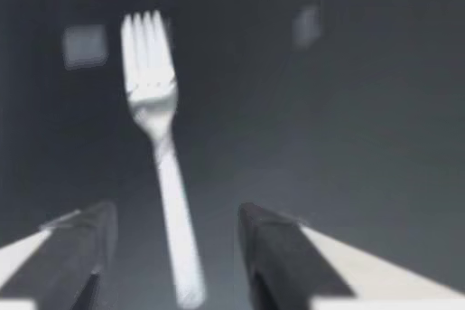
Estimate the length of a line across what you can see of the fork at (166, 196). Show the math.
Real size: about 18.9 cm
Opposite edges: (141, 15), (182, 308)
Size in pixels = sqrt((182 - 141)^2 + (308 - 15)^2) = 296 px
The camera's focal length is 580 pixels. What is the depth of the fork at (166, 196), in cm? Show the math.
Depth = focal length * real size / size in pixels = 580 * 18.9 / 296 = 37.0 cm
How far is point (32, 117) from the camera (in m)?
0.35
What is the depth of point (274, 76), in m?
0.36
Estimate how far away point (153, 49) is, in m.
0.35
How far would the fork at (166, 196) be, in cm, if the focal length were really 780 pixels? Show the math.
Depth = focal length * real size / size in pixels = 780 * 18.9 / 296 = 49.8 cm
